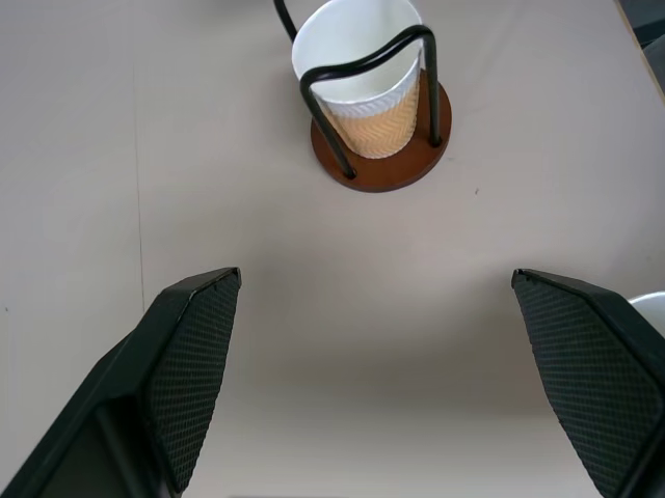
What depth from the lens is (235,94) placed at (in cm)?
33.5

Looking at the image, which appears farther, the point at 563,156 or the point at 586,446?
the point at 563,156

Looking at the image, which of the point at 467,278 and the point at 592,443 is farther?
the point at 467,278

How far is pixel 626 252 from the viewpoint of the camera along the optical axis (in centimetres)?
24.7

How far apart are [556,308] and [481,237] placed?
0.634ft

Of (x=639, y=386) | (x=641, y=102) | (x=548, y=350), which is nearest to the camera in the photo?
(x=639, y=386)

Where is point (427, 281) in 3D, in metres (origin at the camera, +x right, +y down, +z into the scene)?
(0.063, 0.020, 0.274)

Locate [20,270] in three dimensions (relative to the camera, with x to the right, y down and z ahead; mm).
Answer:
(-281, 17, 362)

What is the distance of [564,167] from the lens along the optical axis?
0.868ft

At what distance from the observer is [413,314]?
273 mm

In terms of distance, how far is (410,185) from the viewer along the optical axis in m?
0.289

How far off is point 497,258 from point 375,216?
8.6cm

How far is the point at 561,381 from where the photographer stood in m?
0.083

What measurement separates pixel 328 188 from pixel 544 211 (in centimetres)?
14.7

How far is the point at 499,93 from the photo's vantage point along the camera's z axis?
0.284 m

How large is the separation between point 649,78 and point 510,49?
0.089 meters

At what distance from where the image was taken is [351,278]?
0.287 meters

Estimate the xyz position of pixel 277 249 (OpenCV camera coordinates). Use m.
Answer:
(-0.041, -0.001, 0.304)

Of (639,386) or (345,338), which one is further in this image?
(345,338)

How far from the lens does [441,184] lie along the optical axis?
0.930 ft

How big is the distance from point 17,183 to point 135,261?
0.162 meters

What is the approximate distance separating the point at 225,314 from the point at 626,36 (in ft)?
1.069

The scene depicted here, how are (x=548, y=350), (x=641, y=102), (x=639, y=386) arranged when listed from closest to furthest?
(x=639, y=386)
(x=548, y=350)
(x=641, y=102)
